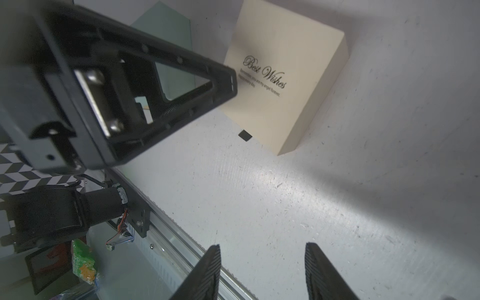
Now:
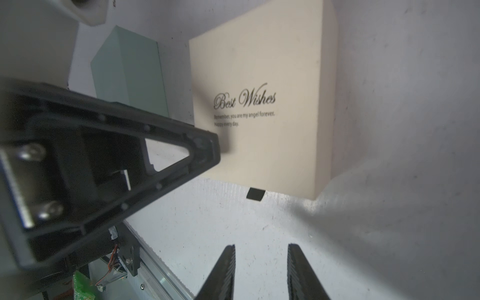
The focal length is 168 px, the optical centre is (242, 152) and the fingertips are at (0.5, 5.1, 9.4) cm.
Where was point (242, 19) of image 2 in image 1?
[286, 14]
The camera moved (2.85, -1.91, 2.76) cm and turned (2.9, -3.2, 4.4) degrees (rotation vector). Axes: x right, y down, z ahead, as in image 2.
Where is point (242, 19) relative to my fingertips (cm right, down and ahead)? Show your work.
Same point in image 1: (286, 14)
Lens distortion: small
Corrected for the turn = (286, 14) rotated by (-2.9, 3.2, -4.4) degrees = (284, 23)
Parallax in x = 284 - 242 = 42 px
Pixels from centre = 284 - 242 = 42 px
Depth = (focal length * move right - pixels from centre * move ahead) / parallax = (168 * 2.85 - 42 * 2.76) / 42 = (478.8 - 115.92) / 42 = 362.88 / 42 = 8.6 cm
Right of the camera ~ 0.0 cm
Down from the camera ~ -6.4 cm
Offset = (right, down, depth) - fingertips = (0.0, -6.4, 8.6) - (0.5, 5.1, 9.4) = (-0.5, -11.5, -0.8) cm
Is that point where the fingertips would close? no
